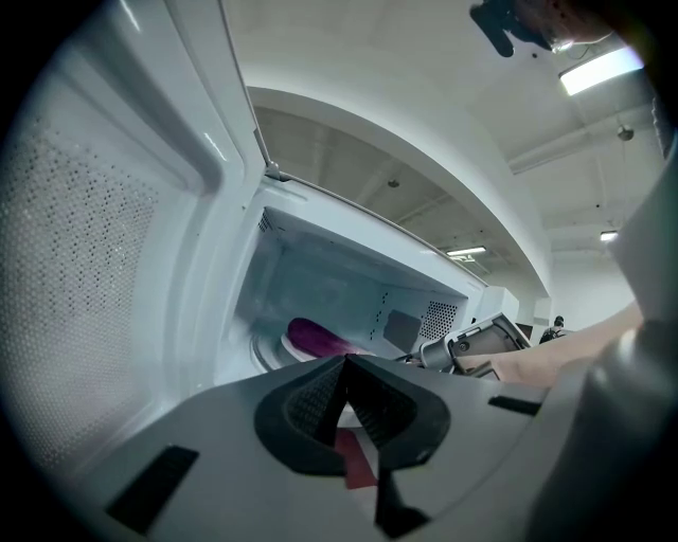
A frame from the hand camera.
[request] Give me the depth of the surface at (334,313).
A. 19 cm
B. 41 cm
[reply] B.
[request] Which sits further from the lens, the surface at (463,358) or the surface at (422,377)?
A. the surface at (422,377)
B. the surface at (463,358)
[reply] B.
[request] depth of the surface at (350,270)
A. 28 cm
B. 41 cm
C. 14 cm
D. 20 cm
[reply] B.
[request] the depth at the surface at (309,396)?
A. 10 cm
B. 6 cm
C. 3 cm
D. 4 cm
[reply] B.
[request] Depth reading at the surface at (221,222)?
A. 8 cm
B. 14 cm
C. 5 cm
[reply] A.
